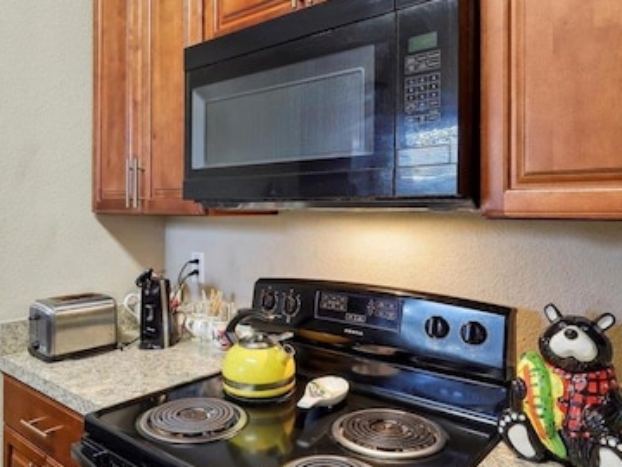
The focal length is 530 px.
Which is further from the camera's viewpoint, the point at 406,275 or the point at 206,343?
the point at 206,343

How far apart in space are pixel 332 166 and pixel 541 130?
1.26 feet

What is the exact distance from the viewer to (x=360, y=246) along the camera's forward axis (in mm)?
1534

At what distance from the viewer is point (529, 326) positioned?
127 centimetres

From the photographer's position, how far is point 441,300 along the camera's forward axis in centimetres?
132

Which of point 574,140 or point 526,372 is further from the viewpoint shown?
point 526,372

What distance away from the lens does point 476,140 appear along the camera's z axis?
981mm

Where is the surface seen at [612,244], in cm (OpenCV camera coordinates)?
(62, 2, 115)

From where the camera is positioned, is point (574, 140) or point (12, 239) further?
point (12, 239)

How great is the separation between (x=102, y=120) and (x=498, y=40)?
136 centimetres

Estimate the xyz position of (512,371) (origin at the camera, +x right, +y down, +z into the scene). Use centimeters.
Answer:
(44, 30, 125)

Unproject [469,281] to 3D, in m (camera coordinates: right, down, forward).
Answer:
(0.38, 0.11, 1.36)

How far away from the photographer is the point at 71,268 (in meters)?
1.81

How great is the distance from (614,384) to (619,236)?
307mm

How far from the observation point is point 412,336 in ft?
4.41

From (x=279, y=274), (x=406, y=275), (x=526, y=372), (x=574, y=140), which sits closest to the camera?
(x=574, y=140)

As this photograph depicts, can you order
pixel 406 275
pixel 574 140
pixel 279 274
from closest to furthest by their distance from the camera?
pixel 574 140, pixel 406 275, pixel 279 274

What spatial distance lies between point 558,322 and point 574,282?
8.1 inches

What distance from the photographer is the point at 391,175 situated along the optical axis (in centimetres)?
100

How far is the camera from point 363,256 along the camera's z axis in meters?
1.53

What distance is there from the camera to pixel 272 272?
68.5 inches

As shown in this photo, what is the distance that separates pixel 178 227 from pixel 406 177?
50.0 inches

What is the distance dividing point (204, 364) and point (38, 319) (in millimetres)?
529
